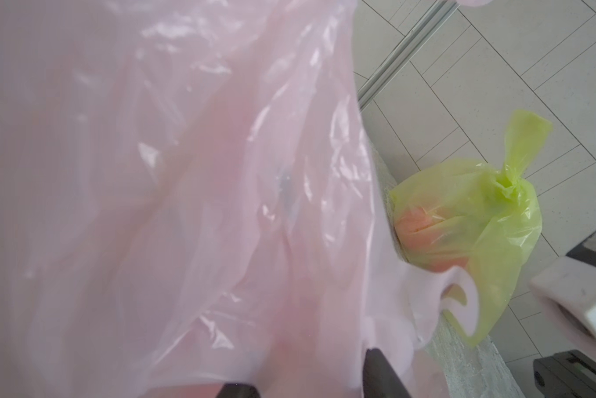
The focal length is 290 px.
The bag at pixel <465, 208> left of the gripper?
nope

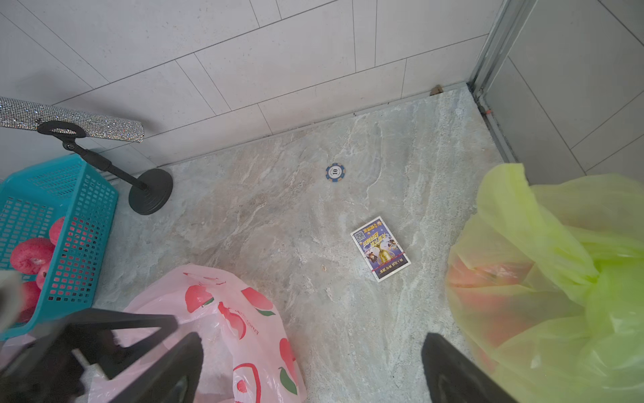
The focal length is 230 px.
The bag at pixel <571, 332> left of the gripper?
nope

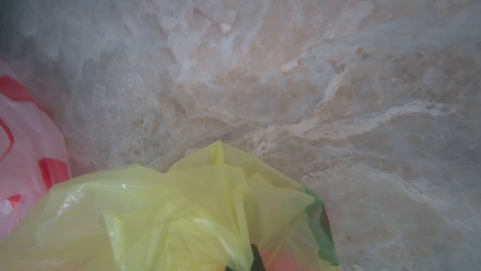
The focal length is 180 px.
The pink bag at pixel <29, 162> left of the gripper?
yep

